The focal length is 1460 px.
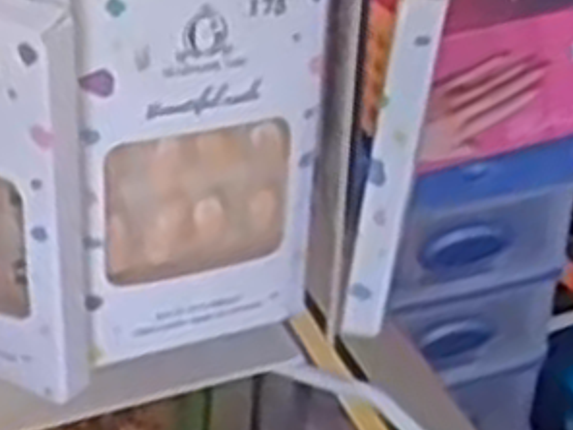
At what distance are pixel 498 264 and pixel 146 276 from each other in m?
0.332

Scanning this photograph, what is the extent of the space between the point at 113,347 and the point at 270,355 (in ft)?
0.315

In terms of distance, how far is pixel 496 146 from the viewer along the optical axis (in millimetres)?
639

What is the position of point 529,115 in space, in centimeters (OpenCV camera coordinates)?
(10.6, -4.4, 63.5)

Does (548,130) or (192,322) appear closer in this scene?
(192,322)

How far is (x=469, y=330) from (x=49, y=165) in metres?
0.399

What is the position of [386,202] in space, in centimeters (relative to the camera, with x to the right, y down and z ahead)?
(2.7, -0.4, 40.1)

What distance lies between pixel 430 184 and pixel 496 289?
0.246 feet

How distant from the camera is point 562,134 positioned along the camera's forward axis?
65.6cm

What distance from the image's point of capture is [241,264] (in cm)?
42.2

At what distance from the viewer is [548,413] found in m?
0.779

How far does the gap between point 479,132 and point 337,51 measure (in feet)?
0.813

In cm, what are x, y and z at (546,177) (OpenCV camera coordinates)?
(12.4, -1.8, 69.1)

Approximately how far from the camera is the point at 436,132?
603mm

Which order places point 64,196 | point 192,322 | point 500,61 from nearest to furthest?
point 64,196
point 192,322
point 500,61

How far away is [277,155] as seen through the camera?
40.5cm

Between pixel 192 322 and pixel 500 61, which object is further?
pixel 500 61

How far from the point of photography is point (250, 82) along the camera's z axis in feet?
1.255

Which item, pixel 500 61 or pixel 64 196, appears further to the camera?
pixel 500 61

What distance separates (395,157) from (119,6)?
0.283ft

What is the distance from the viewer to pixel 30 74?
13.65 inches

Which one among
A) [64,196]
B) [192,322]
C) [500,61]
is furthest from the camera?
[500,61]

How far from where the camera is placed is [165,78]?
37.4 cm
